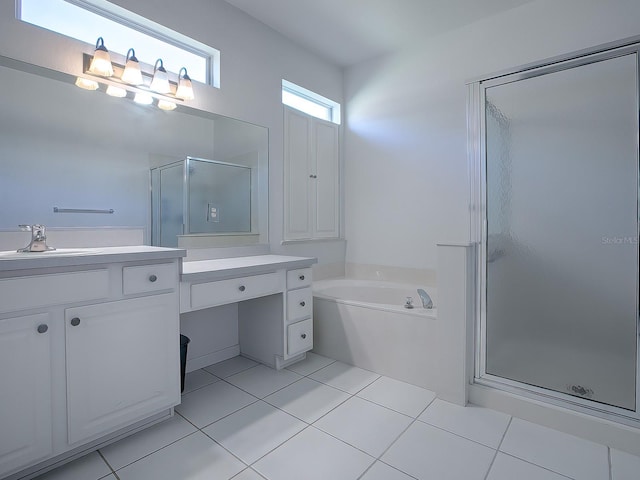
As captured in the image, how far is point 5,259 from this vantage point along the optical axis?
119 centimetres

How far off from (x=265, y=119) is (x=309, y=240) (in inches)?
42.9

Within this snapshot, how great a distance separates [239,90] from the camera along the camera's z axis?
250 centimetres

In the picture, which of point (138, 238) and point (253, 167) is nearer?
point (138, 238)

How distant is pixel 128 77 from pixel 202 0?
828mm

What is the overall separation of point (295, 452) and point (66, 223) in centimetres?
158

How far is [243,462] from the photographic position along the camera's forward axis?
1435mm

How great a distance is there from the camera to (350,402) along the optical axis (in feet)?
6.33

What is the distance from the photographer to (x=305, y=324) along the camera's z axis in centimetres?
242

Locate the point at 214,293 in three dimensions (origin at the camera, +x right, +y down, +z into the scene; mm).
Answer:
(-580, 294, 1874)

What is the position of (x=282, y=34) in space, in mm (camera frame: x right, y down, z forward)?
(-306, -1678, 2785)

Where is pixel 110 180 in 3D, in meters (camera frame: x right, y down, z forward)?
(-1.16, -0.33, 1.89)

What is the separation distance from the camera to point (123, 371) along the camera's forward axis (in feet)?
4.94

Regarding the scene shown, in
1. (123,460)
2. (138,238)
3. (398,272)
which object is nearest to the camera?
(123,460)

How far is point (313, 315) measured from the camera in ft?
8.86

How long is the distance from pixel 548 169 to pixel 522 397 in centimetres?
124

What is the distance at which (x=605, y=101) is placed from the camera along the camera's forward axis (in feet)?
6.16

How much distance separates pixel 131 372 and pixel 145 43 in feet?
6.11

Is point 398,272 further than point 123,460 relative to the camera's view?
Yes

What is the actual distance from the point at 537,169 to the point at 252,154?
6.22ft

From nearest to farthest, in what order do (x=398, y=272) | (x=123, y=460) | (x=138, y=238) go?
(x=123, y=460)
(x=138, y=238)
(x=398, y=272)

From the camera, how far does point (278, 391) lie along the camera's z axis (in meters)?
2.05

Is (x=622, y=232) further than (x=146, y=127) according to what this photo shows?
No
